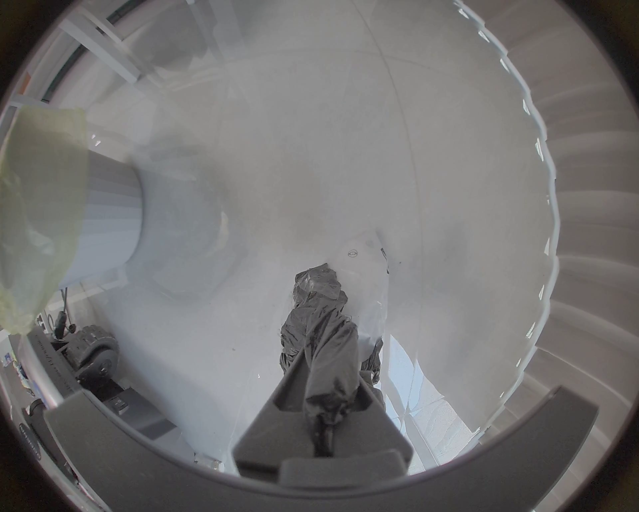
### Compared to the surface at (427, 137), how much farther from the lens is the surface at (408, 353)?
Around 7.8 centimeters

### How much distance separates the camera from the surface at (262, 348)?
Around 25.4 centimeters

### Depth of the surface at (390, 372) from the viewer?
Around 28.6 centimeters

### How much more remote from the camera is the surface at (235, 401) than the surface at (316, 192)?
Around 5.9 centimeters

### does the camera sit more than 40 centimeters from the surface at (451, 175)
Nope

